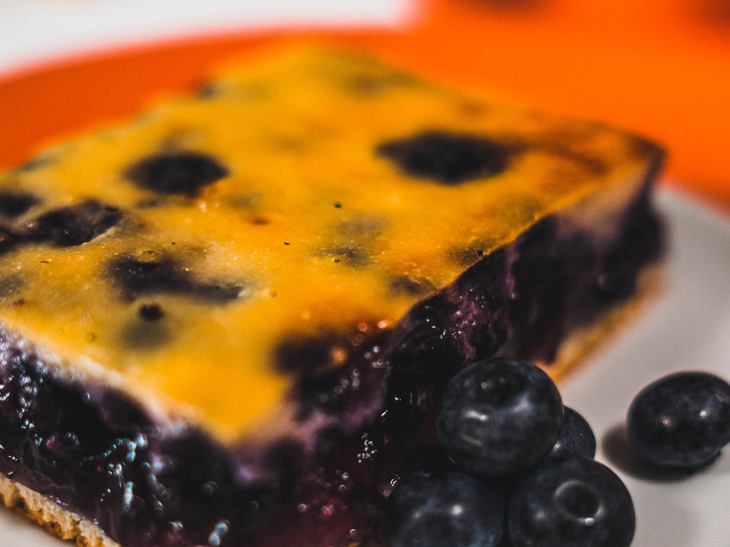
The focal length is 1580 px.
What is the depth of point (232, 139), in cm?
20.9
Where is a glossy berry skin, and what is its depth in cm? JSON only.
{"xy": [571, 519], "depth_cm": 17.2}
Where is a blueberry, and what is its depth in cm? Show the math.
Location: (447, 156)
Edge pixels: (376, 152), (507, 160)
Size in the image = √((507 − 376)² + (160 − 152)²) = 131 px
Actual size ≈ 1.7 cm
Depth = focal length × actual size / size in the image = 1580 × 1.7 / 131 = 20.5 cm
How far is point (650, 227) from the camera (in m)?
0.23
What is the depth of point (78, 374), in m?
0.17
